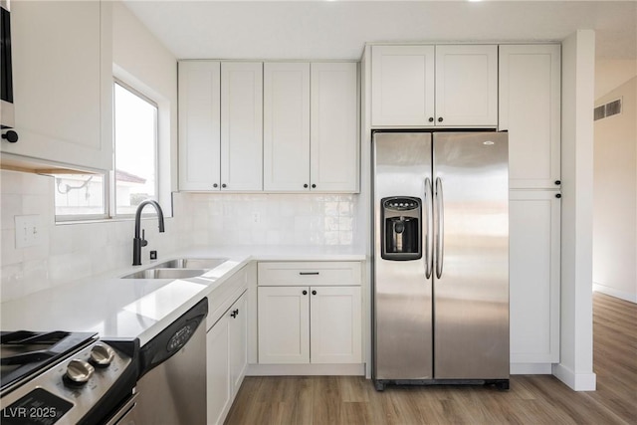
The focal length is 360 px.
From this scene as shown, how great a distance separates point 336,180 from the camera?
116 inches

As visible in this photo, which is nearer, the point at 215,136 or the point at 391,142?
the point at 391,142

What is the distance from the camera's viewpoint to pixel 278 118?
294 centimetres

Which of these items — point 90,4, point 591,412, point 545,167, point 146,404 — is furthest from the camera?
point 545,167

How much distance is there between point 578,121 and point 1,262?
3.28 meters

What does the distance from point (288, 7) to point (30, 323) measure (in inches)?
79.6

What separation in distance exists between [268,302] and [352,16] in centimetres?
203

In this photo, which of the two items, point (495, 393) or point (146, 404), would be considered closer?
point (146, 404)

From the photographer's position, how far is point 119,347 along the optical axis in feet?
3.09

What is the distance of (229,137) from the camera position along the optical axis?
9.64 feet

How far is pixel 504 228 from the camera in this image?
247 centimetres

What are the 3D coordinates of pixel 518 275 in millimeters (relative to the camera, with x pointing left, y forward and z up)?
(-1476, 2662, -464)

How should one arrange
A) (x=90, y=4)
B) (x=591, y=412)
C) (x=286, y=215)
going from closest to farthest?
1. (x=90, y=4)
2. (x=591, y=412)
3. (x=286, y=215)

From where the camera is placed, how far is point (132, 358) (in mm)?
950

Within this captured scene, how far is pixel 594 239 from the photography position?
5.50m

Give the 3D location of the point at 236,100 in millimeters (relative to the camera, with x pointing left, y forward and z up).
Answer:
(667, 2924, 914)

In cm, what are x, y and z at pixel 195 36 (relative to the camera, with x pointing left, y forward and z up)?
(86, 252, 123)

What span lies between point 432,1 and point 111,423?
2445 mm

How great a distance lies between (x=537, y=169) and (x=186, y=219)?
2.82 meters

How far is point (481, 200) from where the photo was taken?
8.07ft

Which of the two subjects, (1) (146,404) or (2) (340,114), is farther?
(2) (340,114)

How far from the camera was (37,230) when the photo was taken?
4.87ft

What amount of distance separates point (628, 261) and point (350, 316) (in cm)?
449
